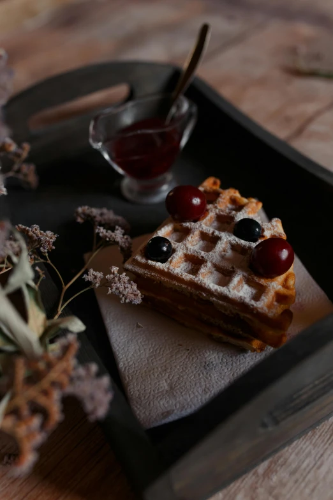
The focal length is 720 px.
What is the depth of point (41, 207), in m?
0.520
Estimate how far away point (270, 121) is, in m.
0.596
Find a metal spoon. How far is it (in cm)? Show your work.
Position in the image: (191, 65)
Opposite edges: (166, 122), (208, 24)
Size in pixels = sqrt((208 - 166)^2 + (122 - 24)^2) = 107 px
Physical size ≈ 8.0 cm
Depth = focal length * physical size / size in pixels = 720 * 8.0 / 107 = 53.8 cm
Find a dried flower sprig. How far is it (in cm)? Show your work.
Position in the image: (115, 285)
Opposite edges: (88, 272), (141, 296)
Size in pixels = sqrt((141 - 88)^2 + (296 - 272)^2) = 58 px
Physical size ≈ 3.2 cm
Depth = focal length * physical size / size in pixels = 720 * 3.2 / 58 = 39.7 cm
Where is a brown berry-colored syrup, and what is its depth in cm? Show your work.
Position in the image: (145, 148)
Opposite edges: (110, 156), (180, 140)
Size in pixels = sqrt((180 - 110)^2 + (156 - 140)^2) = 72 px
Physical size ≈ 5.0 cm
Depth = focal length * physical size / size in pixels = 720 * 5.0 / 72 = 50.0 cm
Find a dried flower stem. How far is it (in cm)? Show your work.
Position in the image: (74, 279)
Opposite edges: (54, 318), (101, 242)
Size in pixels = sqrt((101 - 54)^2 + (318 - 242)^2) = 89 px
Physical size ≈ 4.9 cm
Depth = focal length * physical size / size in pixels = 720 * 4.9 / 89 = 39.6 cm
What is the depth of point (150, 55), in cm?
70.7
